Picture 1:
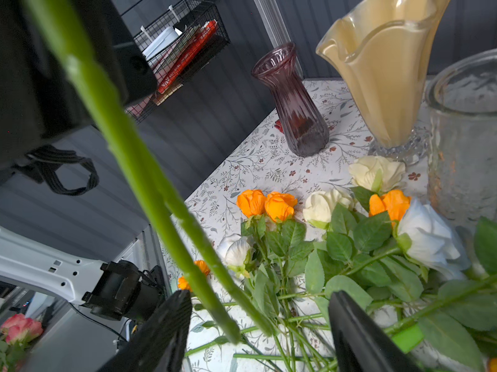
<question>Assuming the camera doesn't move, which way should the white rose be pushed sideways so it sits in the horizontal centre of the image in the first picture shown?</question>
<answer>left</answer>
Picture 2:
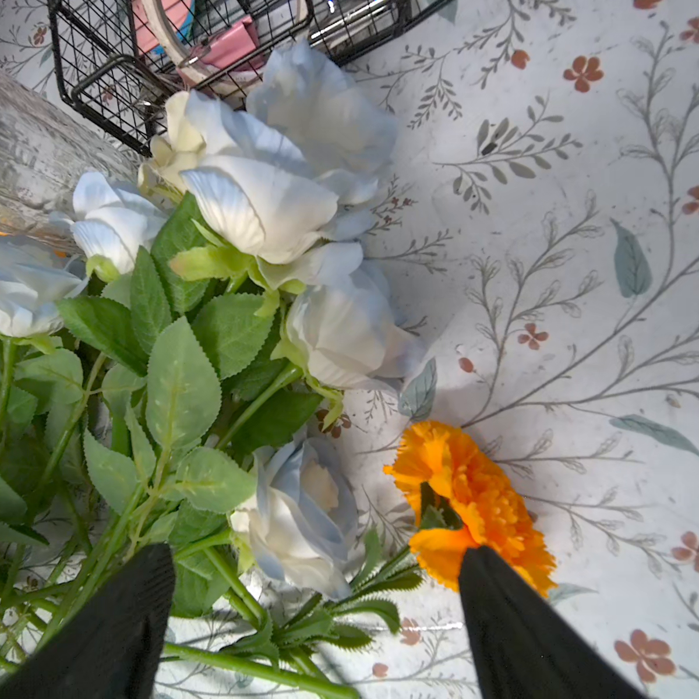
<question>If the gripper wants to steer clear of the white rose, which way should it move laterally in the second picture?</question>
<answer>right</answer>
